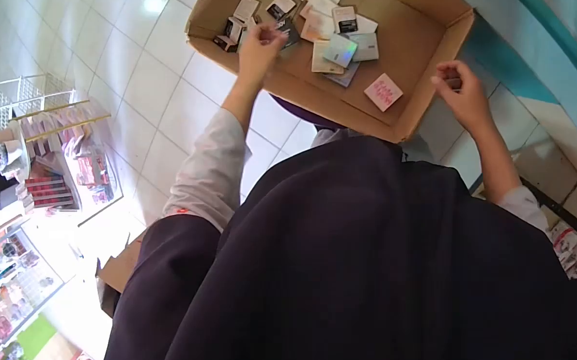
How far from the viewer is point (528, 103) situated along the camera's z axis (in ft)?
3.255

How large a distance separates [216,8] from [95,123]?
3.799 feet

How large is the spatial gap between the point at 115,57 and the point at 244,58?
1.360m

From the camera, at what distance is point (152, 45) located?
1270 millimetres

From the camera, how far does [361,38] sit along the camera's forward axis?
64.5 cm

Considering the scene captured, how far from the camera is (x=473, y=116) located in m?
0.350

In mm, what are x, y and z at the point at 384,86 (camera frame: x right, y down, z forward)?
(233, -230, 681)

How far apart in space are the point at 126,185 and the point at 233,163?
147.0cm

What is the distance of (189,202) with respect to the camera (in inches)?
13.41

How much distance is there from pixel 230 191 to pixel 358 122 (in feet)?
1.519

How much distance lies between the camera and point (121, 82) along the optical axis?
1.376m

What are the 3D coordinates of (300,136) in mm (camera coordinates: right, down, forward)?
(50, -189, 1283)

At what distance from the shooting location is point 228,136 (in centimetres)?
39.3

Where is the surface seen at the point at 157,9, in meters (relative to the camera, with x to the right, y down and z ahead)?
(-0.694, -0.813, 1.200)

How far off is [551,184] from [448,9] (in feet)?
3.971

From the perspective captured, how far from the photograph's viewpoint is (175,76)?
4.230 feet

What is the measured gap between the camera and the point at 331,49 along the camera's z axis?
66.0 cm
